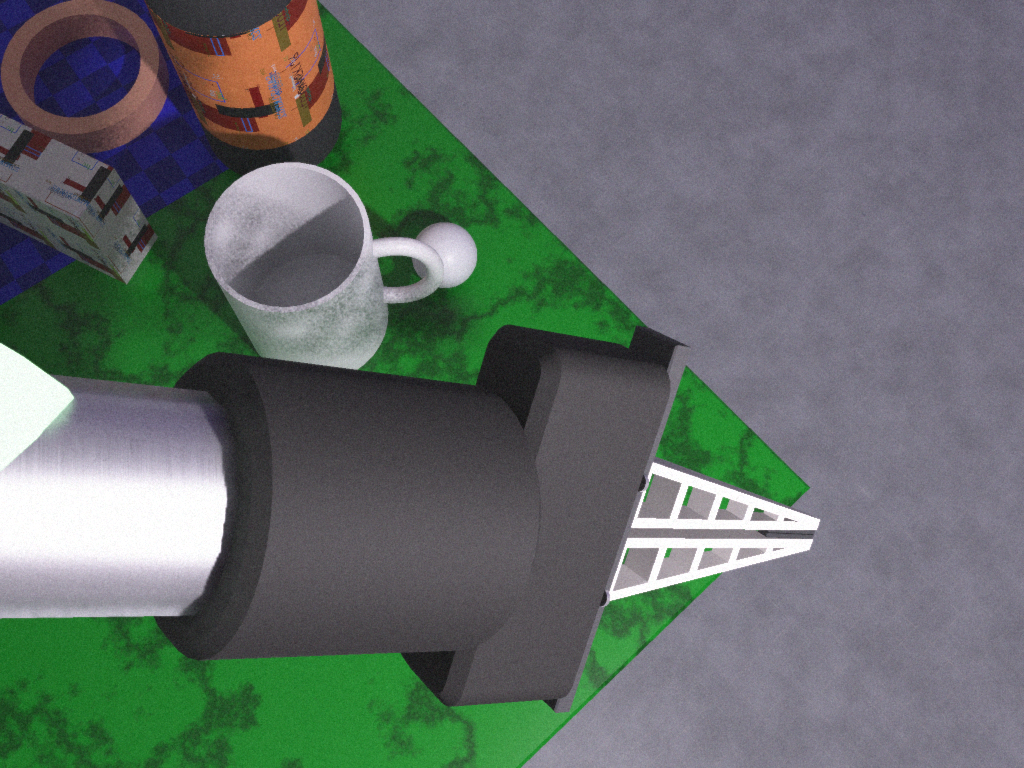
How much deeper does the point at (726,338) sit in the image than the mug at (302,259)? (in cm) approximately 92.2 centimeters
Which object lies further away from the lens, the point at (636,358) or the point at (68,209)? the point at (68,209)
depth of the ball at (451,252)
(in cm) approximately 68.3 centimeters
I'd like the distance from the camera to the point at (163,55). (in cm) approximately 76.5 centimeters
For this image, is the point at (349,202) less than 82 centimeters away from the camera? yes
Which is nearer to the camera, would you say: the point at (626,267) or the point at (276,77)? the point at (276,77)
